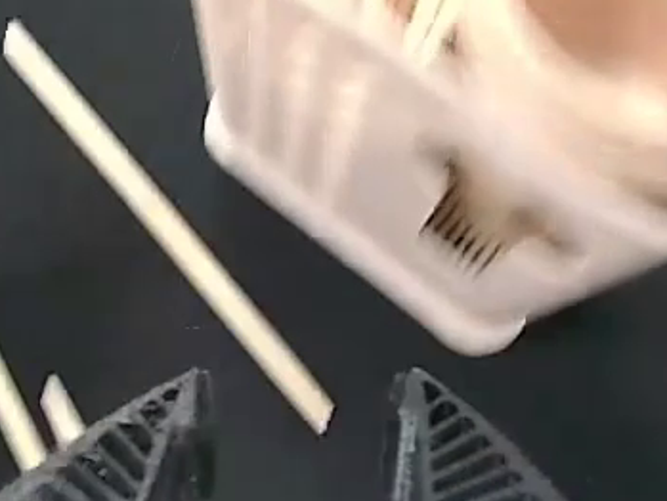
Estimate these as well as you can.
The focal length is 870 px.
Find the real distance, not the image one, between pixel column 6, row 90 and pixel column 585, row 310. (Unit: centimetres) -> Around 22.5 centimetres.
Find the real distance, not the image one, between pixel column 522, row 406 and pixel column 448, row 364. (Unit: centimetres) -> Around 2.9 centimetres.
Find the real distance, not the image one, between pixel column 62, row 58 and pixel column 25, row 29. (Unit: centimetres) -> Around 1.8 centimetres.
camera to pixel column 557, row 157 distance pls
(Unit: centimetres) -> Around 18.3 centimetres.
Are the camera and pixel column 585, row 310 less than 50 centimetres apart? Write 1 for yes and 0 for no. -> 1
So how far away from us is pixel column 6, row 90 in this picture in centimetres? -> Around 31.3 centimetres.
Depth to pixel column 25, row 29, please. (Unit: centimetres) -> Around 31.8 centimetres.
